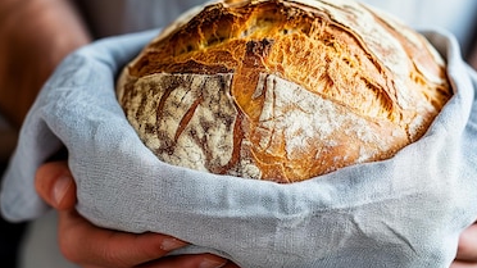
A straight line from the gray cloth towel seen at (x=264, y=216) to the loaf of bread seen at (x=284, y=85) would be 10.5cm long.
